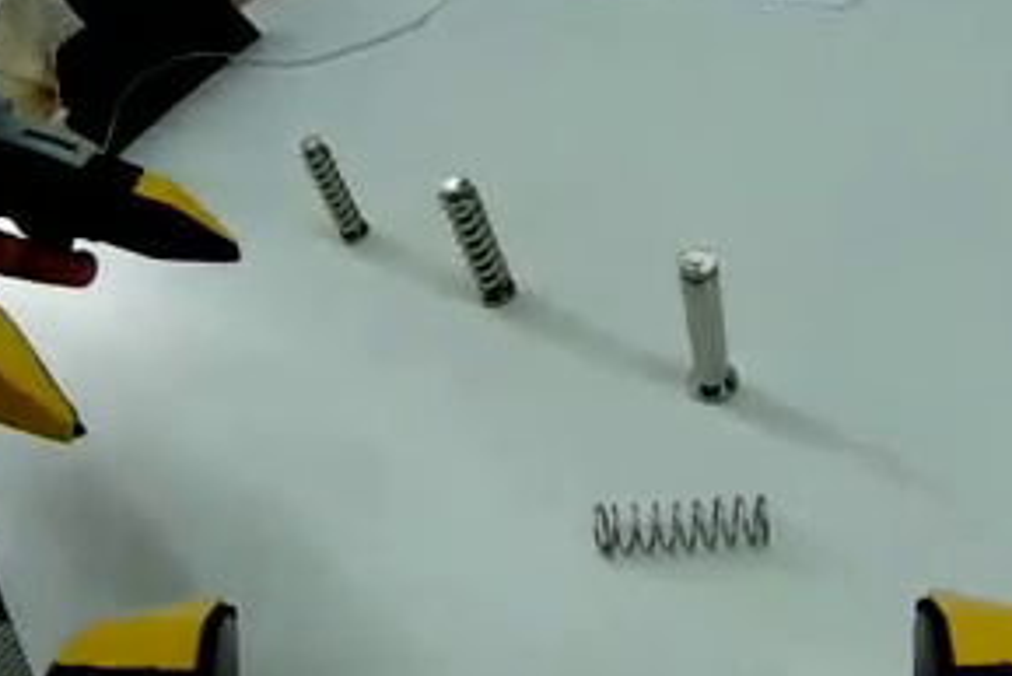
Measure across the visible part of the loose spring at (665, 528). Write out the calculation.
Actual size ≈ 5.4 cm
Opposite edges: (592, 533), (771, 523)
Apparent size = √((771 − 592)² + (533 − 523)²) = 179 px
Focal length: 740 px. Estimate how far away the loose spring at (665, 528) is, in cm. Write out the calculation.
Distance from the camera = focal length × actual size ÷ apparent size = 740 × 5.4 ÷ 179 = 22.3 cm
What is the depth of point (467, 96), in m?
0.464
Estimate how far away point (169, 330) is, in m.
0.349
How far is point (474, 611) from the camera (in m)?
0.204
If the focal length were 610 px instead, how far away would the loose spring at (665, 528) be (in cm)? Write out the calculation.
Distance from the camera = focal length × actual size ÷ apparent size = 610 × 5.4 ÷ 179 = 18.4 cm
